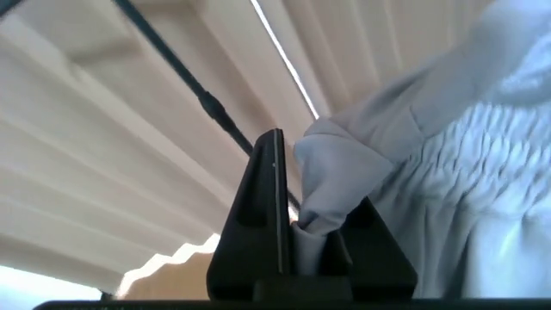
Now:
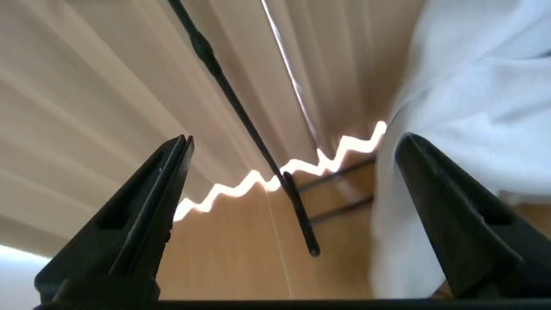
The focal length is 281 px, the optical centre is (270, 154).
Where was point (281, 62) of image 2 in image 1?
[301, 102]
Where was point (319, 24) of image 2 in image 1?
[340, 61]
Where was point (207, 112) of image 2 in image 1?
[230, 153]
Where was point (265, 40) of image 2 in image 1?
[283, 82]
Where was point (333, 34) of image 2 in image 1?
[356, 69]
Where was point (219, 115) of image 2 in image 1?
[242, 155]
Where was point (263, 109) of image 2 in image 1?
[288, 146]
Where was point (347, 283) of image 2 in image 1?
out of view
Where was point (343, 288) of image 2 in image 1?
out of view
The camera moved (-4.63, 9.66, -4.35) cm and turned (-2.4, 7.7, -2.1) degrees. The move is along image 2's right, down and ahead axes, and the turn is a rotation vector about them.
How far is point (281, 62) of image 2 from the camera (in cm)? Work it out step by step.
Same point in image 1: (301, 102)
Lens distortion: small
With the camera's turn undone = (301, 102) rotated by (2.4, -7.7, 2.1) degrees = (265, 91)
Disparity in y = 91 - 62 = 29 px
Pixels from centre = 91 - 154 = -63 px
Depth = (focal length × move down - pixels from centre × move ahead) / disparity = (281 × 9.66 - (-63) × (-4.35)) / 29 = (2714.46 - 274.05) / 29 = 2440.41 / 29 = 84.2 cm
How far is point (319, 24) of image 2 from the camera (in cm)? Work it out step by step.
Same point in image 1: (340, 61)
Lens distortion: small
With the camera's turn undone = (340, 61) rotated by (2.4, -7.7, 2.1) degrees = (305, 52)
Disparity in y = 52 - 24 = 28 px
Pixels from centre = 52 - 154 = -102 px
Depth = (focal length × move down - pixels from centre × move ahead) / disparity = (281 × 9.66 - (-102) × (-4.35)) / 28 = (2714.46 - 443.7) / 28 = 2270.76 / 28 = 81.1 cm
